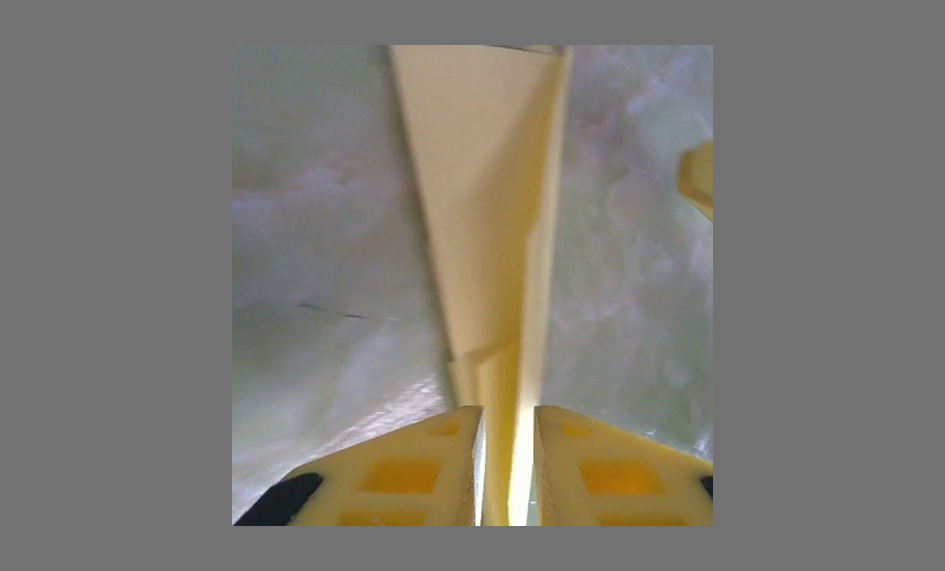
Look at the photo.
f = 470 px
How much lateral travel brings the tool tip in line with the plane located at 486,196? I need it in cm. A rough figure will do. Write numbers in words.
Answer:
one centimetre left
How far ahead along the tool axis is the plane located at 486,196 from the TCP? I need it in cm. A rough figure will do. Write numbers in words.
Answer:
eight centimetres
